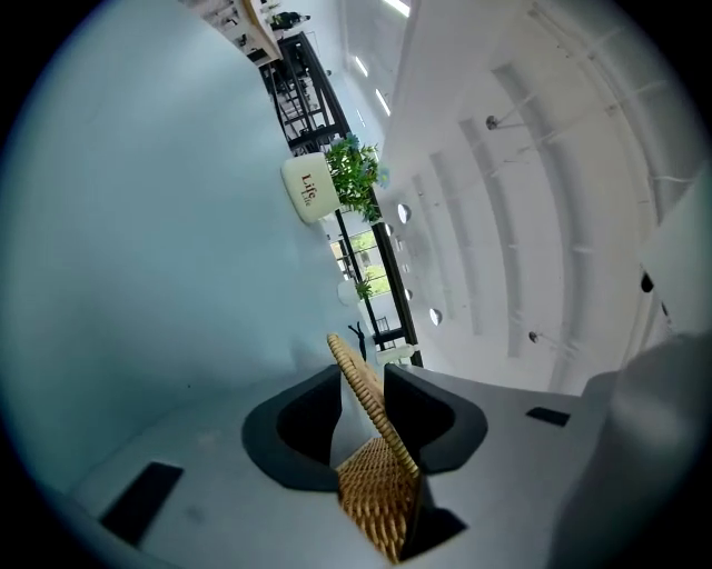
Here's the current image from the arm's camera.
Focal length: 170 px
Depth difference? the spot at pixel (460, 275) vs. the spot at pixel (452, 207). In m, please.
Answer:
The spot at pixel (460, 275) is farther by 0.583 m.
Can you tell if the spot at pixel (275, 283) is more than 0.2 m away from the camera? Write 1 for yes and 0 for no.
Answer:
0
Which one is deeper in the image, the spot at pixel (394, 161) or the spot at pixel (217, 292)?
Answer:
Probably the spot at pixel (394, 161).
The spot at pixel (275, 283) from the spot at pixel (394, 161), distance? In m, please.
Answer:
I'd say 5.135 m.
Distance of the spot at pixel (257, 268) from the lens? In m, please.
Answer:
The camera is 0.136 m from the spot at pixel (257, 268).
depth of the spot at pixel (234, 176)
In m, please.
Answer:
Roughly 0.122 m.
How far do you reckon the spot at pixel (452, 207) is from the spot at pixel (217, 292)? In m, please.
Answer:
It comes to 4.961 m.
